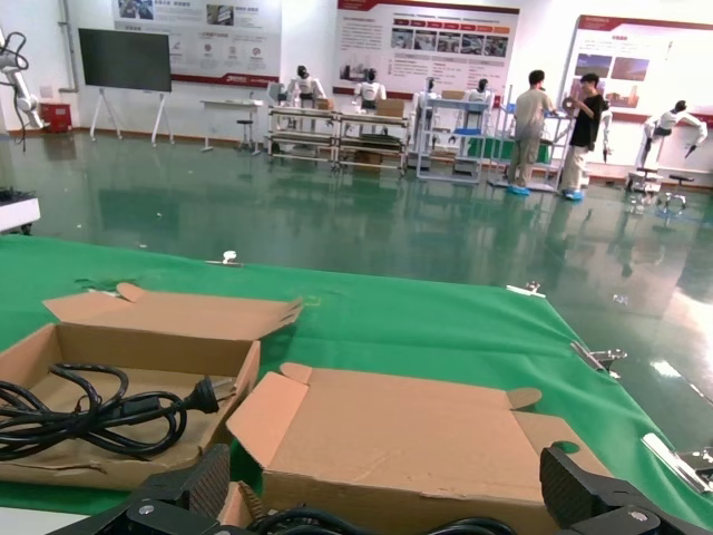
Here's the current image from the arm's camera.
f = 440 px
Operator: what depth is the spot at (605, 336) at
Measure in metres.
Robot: 2.594m
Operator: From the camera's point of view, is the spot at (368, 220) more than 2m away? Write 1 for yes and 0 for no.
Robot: 1
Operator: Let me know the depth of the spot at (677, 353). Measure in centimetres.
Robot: 246.0cm
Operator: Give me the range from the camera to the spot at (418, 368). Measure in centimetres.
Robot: 58.0cm
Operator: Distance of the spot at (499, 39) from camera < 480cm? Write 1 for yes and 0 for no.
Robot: 0
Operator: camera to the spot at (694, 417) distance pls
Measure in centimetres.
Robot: 195.2cm
